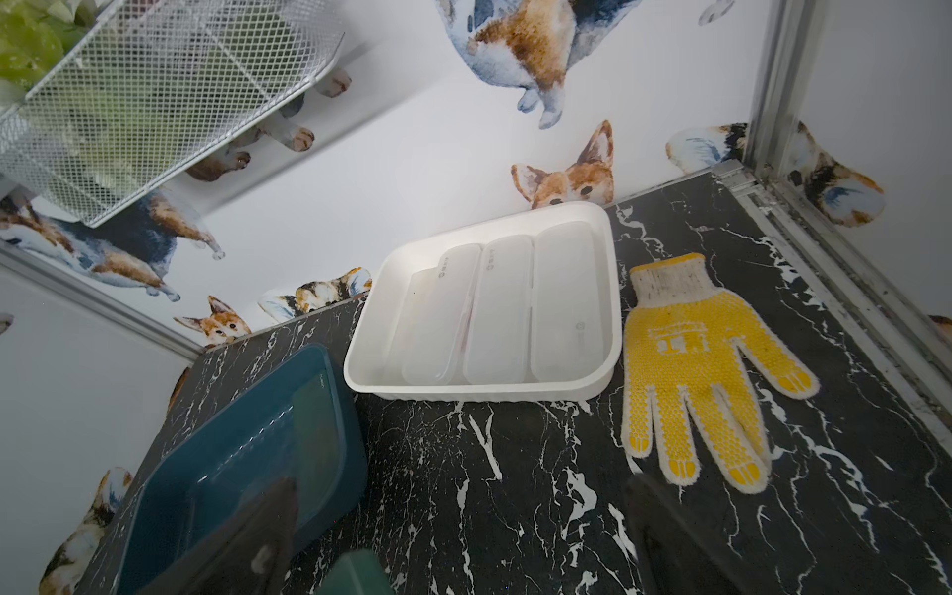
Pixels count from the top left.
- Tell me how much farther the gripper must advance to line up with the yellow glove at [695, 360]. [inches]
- Approximately 8.4in.
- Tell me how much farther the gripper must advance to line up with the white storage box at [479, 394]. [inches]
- Approximately 8.5in.
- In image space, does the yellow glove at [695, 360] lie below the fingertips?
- No.
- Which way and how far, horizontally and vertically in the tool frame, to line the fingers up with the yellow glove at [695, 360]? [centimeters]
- Move the gripper 23.2cm to the right and 11.1cm down.
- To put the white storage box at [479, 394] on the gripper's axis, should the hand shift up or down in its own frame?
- It's down.
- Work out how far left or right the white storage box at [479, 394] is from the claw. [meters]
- Roughly 0.016m to the right.
